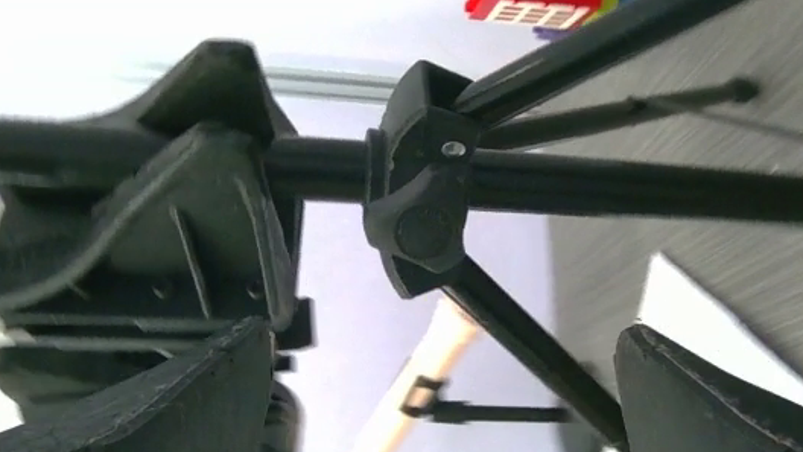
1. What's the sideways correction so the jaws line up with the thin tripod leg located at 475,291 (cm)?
Right 0.9 cm
